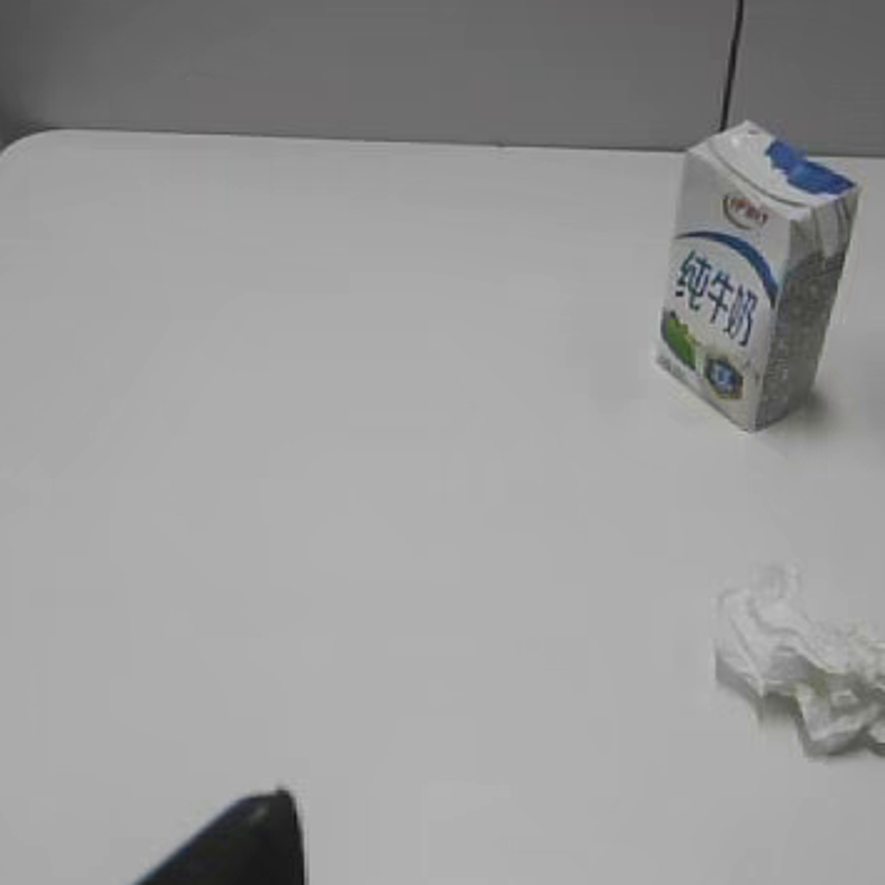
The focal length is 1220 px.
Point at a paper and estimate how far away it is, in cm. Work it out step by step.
Position in the image: (856, 684)
Endpoints: (811, 749), (877, 635)
Size in the image = √((877 - 811)² + (749 - 635)²) = 132 px
Actual size ≈ 4.4 cm
Depth = focal length · actual size / size in the image = 1220 · 4.4 / 132 = 40.7 cm
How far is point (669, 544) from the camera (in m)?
0.464
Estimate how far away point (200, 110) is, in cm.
64.9
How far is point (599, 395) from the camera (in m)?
0.525
